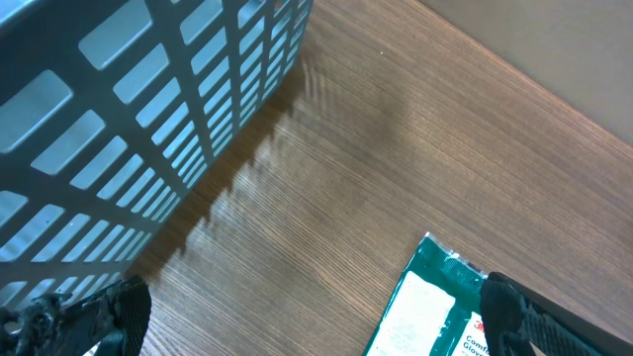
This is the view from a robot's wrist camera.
the depth move for the gray basket at (139, 78) to reach the packet, relative to the camera, is farther
Moving the packet over to the gray basket at (139, 78) requires a horizontal shift in the frame to the left.
Sliding the gray basket at (139, 78) over to the packet would move it in the image in this vertical direction: down.
